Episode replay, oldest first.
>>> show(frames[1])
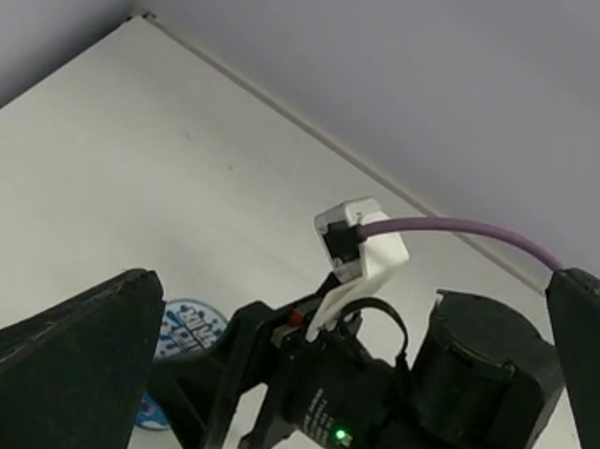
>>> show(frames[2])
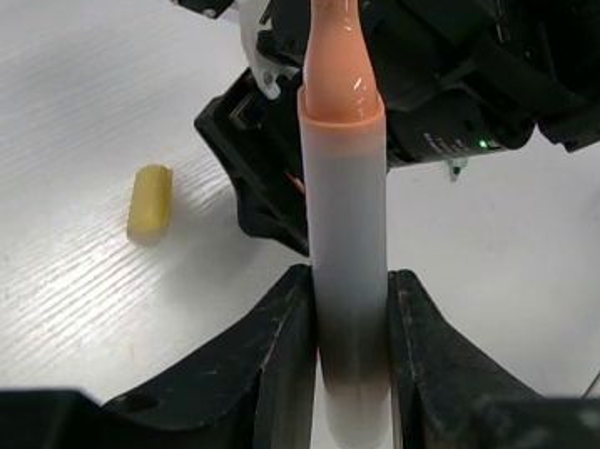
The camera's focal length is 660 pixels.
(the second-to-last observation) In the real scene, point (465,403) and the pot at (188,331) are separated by 27.5 cm, point to point.
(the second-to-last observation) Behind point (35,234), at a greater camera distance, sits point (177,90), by 19.5 cm.
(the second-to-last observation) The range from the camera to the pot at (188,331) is 51.9 cm.
